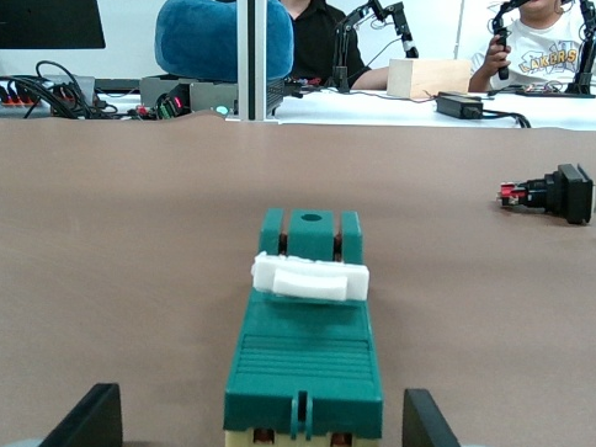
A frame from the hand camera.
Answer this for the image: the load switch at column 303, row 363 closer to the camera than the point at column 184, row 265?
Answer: Yep
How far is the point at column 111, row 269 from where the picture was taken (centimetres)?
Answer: 25.5 centimetres
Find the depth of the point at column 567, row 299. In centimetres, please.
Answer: 23.9 centimetres
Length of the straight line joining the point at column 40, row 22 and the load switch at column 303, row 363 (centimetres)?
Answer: 107.0 centimetres
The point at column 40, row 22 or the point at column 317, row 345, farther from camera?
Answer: The point at column 40, row 22
